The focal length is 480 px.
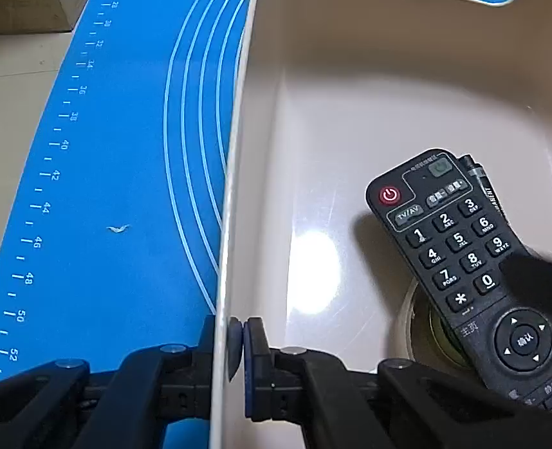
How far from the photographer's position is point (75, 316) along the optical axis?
8.29 inches

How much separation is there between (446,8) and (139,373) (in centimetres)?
25.0

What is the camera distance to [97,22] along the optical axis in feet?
0.947

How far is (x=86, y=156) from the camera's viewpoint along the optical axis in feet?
0.807

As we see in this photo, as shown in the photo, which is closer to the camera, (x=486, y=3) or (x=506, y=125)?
(x=486, y=3)

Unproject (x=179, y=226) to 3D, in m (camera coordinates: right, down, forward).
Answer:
(-0.047, 0.001, 0.233)

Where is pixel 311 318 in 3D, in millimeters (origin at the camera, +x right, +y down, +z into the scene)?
(17, 43, 218)

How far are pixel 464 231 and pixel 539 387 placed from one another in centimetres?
7.4

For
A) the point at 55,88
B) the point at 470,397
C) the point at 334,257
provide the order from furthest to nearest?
the point at 55,88
the point at 334,257
the point at 470,397

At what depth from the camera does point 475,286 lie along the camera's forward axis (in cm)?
18.6

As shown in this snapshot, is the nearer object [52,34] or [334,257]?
[334,257]

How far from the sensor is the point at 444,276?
19.1 cm

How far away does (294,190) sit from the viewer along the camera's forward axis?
244mm

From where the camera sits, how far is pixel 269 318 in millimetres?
213

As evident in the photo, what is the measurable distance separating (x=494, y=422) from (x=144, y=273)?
184 mm

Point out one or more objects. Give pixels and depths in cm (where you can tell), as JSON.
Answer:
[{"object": "beige bin", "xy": [363, 63], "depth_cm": 27.6}, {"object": "tape roll", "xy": [421, 332], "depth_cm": 21.3}, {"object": "remote", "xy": [459, 256], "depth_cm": 19.4}, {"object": "mat", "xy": [119, 113], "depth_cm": 25.9}, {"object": "marker", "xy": [482, 184]}]

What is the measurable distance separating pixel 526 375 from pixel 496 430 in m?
0.123

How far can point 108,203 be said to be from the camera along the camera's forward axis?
23.6 cm
